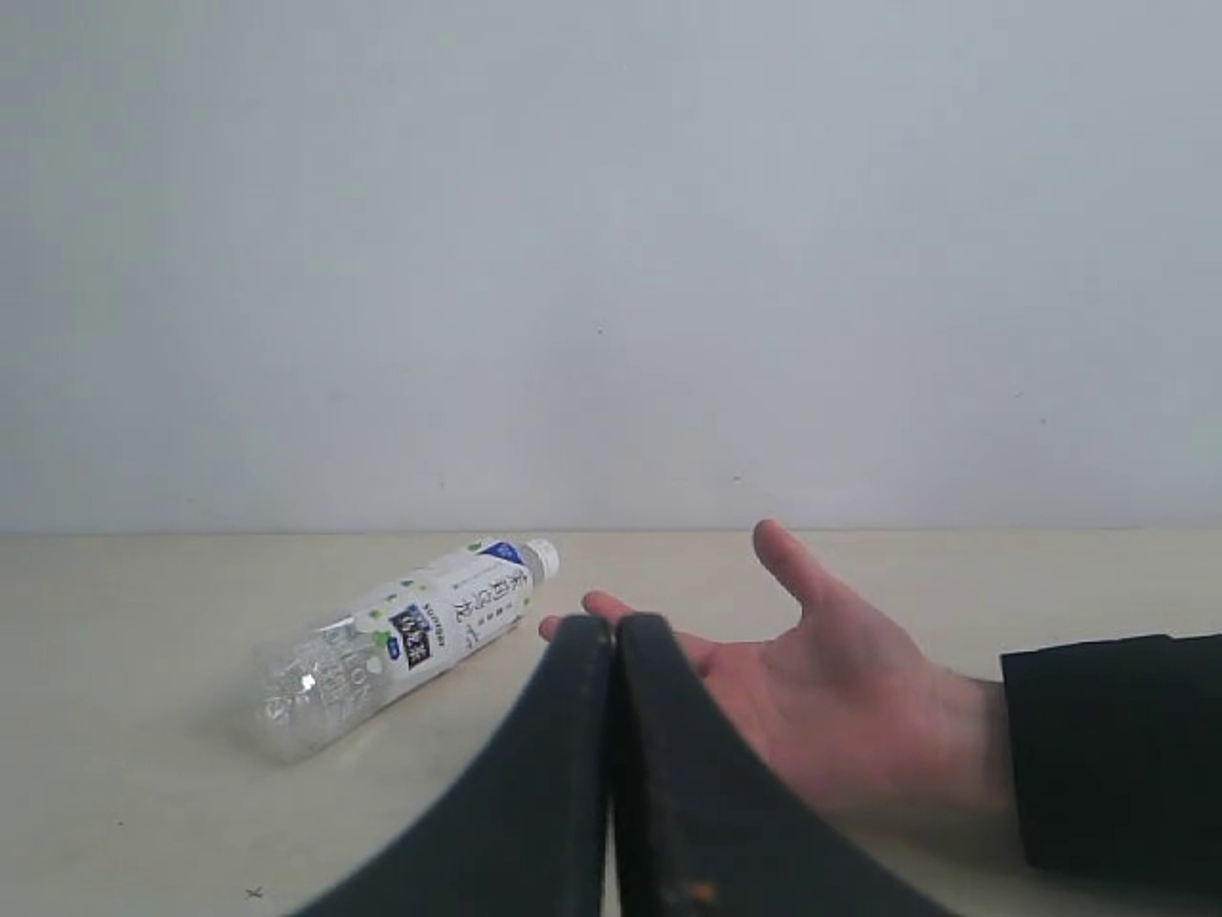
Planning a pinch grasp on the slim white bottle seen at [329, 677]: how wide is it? about 6.0 cm
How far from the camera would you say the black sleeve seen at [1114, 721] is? about 31.1 cm
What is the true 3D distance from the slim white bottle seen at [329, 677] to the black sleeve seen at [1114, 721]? about 37.0 cm
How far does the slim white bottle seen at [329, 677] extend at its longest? about 21.2 cm
